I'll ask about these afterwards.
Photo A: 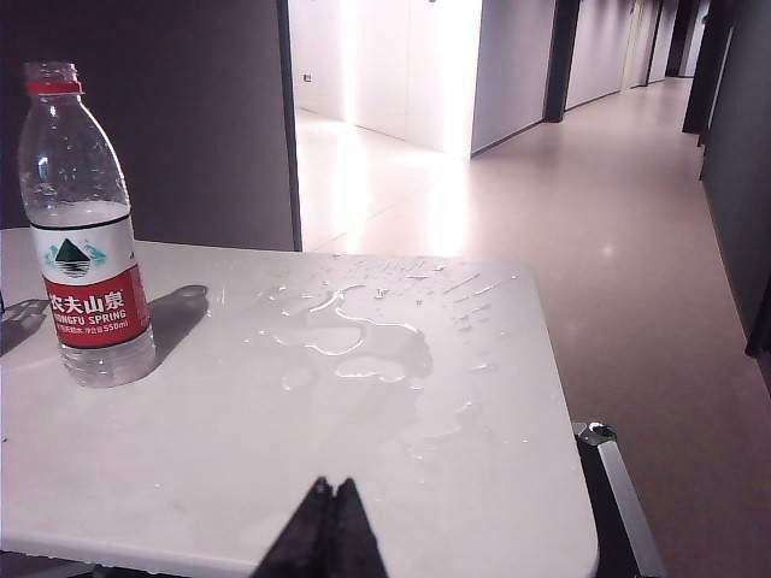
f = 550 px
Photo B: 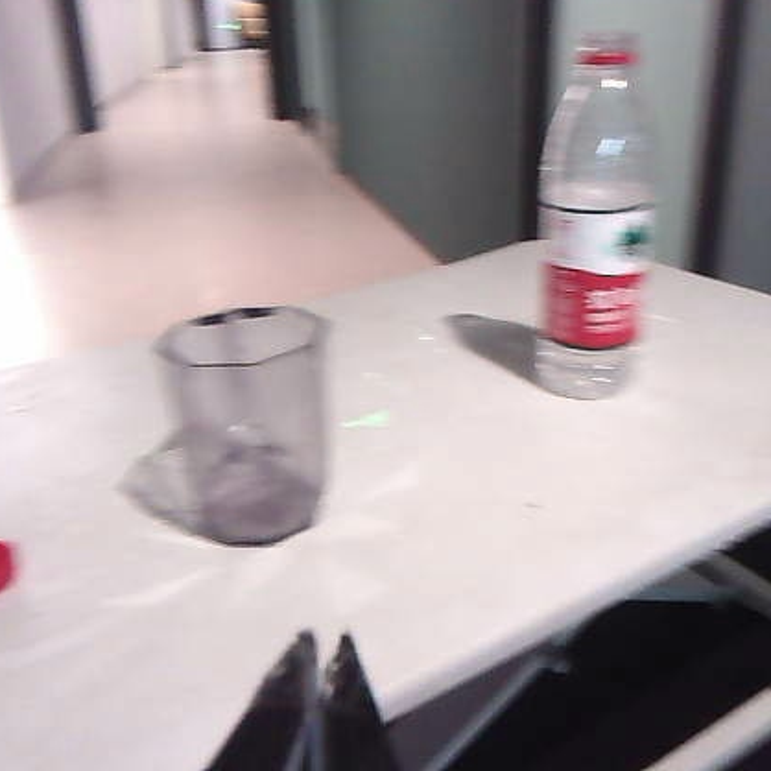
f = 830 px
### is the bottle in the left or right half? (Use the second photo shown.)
Right.

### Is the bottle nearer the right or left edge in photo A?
Left.

